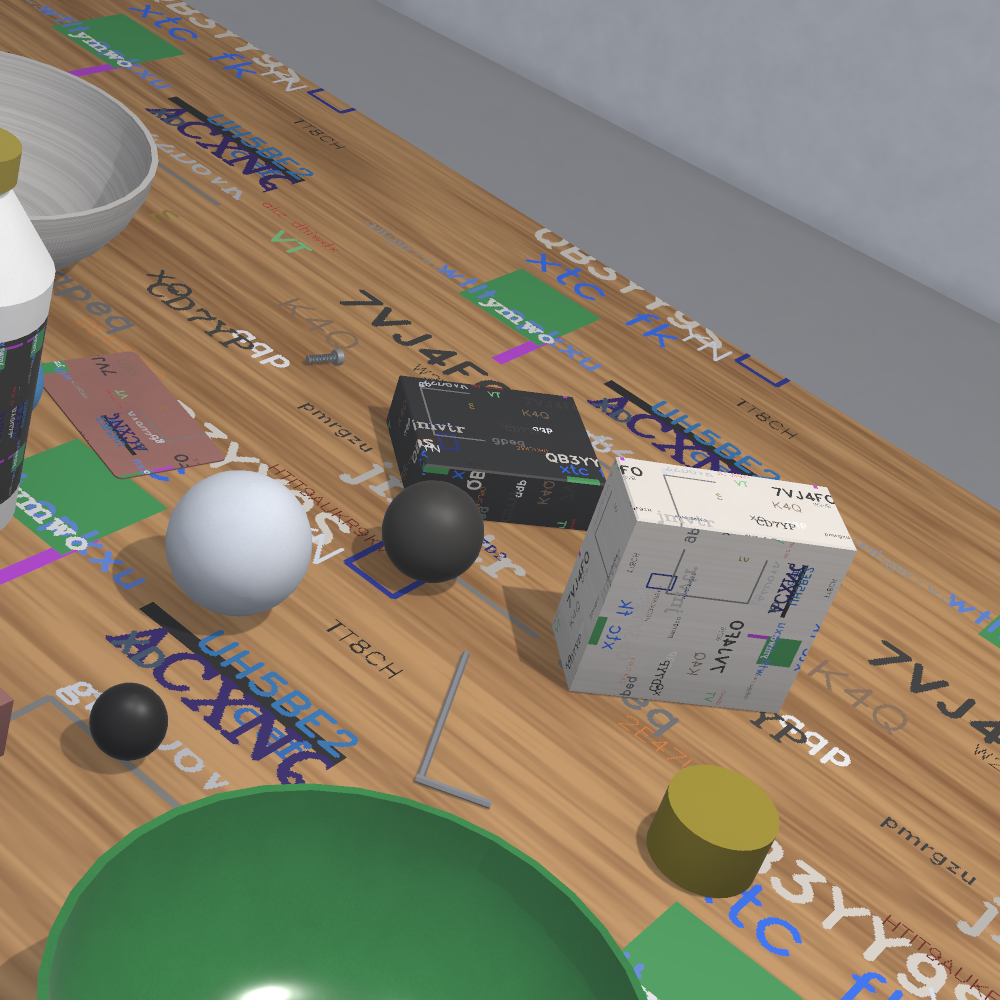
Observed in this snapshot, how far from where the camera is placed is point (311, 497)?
836 millimetres

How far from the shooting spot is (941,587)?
0.920 meters

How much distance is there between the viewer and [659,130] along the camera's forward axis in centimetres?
359.9

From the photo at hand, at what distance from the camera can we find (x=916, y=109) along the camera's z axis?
333.2 centimetres

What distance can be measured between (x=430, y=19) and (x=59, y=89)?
2.892 m

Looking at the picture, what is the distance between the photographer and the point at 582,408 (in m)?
0.960

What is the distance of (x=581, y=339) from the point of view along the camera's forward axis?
3.336 feet

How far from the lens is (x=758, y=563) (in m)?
0.751

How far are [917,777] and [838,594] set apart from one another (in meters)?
0.118

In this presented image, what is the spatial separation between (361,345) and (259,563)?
248mm

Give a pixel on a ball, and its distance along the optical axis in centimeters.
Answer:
[432, 531], 78.2 centimeters

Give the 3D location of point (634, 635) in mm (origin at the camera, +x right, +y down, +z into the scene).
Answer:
(53, 54, 765)

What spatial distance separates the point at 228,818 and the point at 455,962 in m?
0.088

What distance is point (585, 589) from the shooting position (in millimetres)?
775

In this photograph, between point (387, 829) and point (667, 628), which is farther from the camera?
point (667, 628)

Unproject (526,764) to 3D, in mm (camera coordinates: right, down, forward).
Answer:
(10, 101, 736)

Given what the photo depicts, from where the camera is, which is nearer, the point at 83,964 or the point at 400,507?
the point at 83,964

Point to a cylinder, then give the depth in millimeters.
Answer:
[712, 831], 696 millimeters

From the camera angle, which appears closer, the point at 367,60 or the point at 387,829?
the point at 387,829
